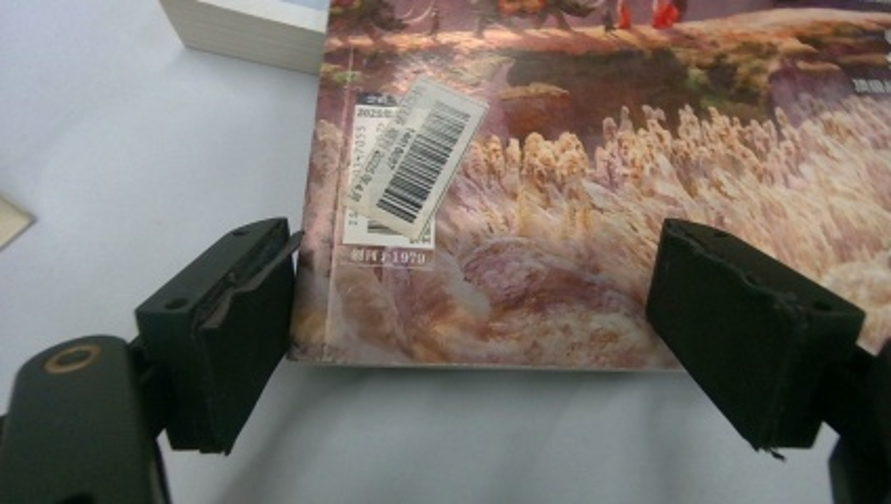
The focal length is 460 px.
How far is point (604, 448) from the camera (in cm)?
10.2
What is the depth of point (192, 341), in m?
0.064
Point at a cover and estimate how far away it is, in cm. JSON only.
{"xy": [694, 110], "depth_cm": 11.0}
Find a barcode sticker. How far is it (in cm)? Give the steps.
Position in the image: (400, 183)
Edges: (378, 137), (452, 173)
Size in the image = sqrt((452 - 378)^2 + (173 - 137)^2) = 82 px
Physical size ≈ 1.9 cm
Distance = focal length * physical size / size in the image = 460 * 1.9 / 82 = 10.7 cm
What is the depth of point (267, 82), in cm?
13.6
